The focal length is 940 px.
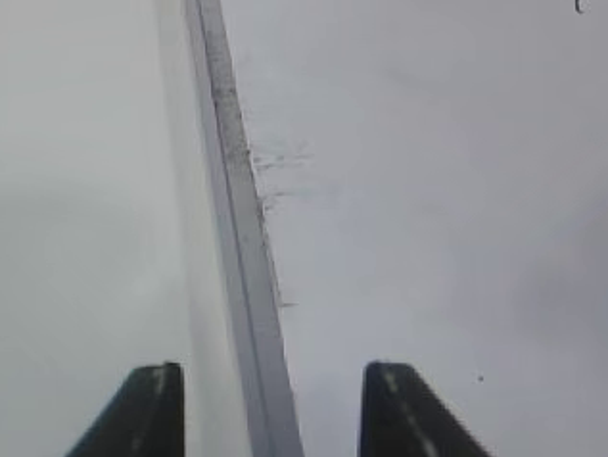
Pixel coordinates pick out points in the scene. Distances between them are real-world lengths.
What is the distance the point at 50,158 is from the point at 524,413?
0.721 feet

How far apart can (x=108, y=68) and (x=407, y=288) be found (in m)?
0.180

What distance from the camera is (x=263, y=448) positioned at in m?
0.324

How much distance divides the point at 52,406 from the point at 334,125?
0.167m

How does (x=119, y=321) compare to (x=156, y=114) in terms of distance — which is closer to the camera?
(x=119, y=321)

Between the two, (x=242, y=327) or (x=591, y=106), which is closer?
(x=242, y=327)

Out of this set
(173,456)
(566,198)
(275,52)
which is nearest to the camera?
(173,456)

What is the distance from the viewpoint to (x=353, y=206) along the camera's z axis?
38.5 centimetres

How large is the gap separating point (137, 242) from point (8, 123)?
0.305 ft

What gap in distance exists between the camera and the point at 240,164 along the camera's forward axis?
15.72 inches

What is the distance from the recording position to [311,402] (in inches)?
13.18

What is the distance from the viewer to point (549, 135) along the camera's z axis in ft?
1.333

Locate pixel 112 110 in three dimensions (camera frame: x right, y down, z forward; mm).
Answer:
(-87, -53, 420)

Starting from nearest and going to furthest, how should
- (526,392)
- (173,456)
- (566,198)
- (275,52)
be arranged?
(173,456) → (526,392) → (566,198) → (275,52)

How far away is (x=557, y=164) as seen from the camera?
0.396 metres

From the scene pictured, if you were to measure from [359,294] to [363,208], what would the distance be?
1.62 inches

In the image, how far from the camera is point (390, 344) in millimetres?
348

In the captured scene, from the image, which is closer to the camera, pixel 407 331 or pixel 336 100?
pixel 407 331

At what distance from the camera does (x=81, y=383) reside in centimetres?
34.1

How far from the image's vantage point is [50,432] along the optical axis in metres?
0.330

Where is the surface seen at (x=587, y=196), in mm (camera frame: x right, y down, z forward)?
(114, -13, 386)

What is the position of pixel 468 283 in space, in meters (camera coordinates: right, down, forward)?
(0.062, 0.021, 0.363)

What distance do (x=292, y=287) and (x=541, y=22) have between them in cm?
18.7
